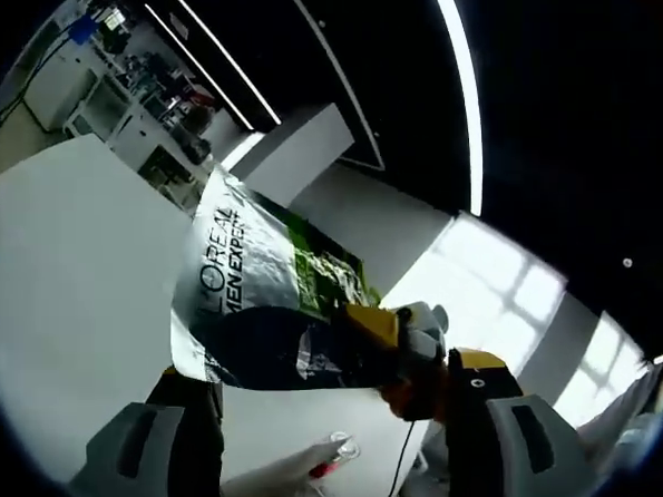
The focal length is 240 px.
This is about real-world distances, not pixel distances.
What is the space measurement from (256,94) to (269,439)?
204.22 inches

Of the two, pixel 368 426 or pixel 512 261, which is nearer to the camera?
pixel 368 426

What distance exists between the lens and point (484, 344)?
1.88m

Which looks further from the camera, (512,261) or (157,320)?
(512,261)

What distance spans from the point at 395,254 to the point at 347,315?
9.041 feet

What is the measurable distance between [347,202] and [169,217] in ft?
9.63

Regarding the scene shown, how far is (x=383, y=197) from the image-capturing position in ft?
10.70

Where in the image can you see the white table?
(60, 279)

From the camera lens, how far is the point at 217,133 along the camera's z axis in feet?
14.81

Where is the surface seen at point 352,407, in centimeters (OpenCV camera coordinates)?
(6.9, 51.7, 64.1)

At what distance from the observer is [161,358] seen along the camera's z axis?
0.26m

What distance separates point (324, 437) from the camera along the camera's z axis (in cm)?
39.8

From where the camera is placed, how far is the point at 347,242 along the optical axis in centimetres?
313.5

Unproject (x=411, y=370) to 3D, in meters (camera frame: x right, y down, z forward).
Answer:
(0.069, 0.106, 0.177)

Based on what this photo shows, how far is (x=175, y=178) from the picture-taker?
8.567 feet

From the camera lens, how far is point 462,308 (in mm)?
2166

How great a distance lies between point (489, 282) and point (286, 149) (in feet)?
9.29

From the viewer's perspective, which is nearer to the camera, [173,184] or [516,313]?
[516,313]
